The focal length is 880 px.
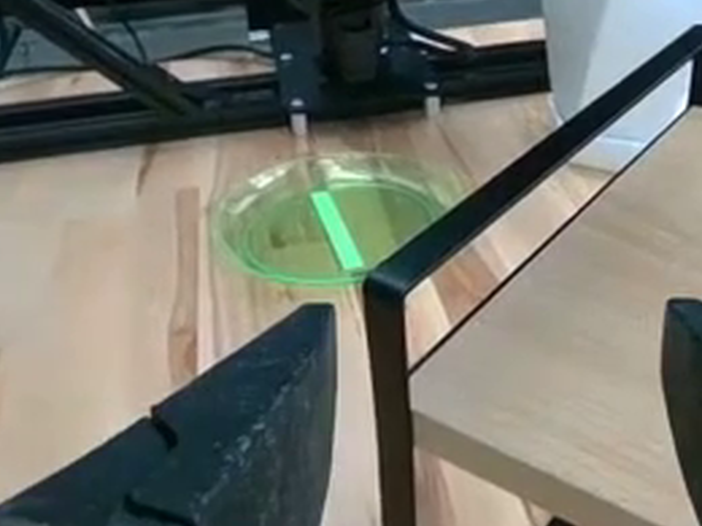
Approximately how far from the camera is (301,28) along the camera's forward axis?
2.698 ft

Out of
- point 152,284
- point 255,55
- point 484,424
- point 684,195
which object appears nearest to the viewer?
point 484,424

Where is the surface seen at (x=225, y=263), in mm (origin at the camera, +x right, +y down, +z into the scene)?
(-75, -1, 552)

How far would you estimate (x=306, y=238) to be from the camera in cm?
56.4

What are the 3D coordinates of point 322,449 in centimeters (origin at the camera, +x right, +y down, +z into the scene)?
(-0.3, 2.0, 9.9)

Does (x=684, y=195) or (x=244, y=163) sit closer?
(x=684, y=195)

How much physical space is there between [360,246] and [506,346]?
0.328m

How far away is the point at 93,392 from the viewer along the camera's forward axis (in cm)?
46.2

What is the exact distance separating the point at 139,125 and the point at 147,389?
305 millimetres

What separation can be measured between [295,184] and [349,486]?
28.3 cm

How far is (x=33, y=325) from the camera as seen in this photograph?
51.6cm

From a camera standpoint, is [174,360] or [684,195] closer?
[684,195]

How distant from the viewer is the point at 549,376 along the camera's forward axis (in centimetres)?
21.2

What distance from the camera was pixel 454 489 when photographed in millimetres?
378

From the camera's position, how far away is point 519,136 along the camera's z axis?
65.6 centimetres

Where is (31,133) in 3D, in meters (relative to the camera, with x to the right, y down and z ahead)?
(-0.247, -0.102, 0.703)

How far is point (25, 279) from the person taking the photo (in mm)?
558

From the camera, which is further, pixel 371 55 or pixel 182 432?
pixel 371 55

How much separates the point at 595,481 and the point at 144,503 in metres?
0.140

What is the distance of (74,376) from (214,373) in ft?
1.346

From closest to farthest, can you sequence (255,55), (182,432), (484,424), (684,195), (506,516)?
(182,432) → (484,424) → (684,195) → (506,516) → (255,55)

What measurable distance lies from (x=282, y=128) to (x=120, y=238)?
0.587 feet

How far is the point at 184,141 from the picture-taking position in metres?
0.702
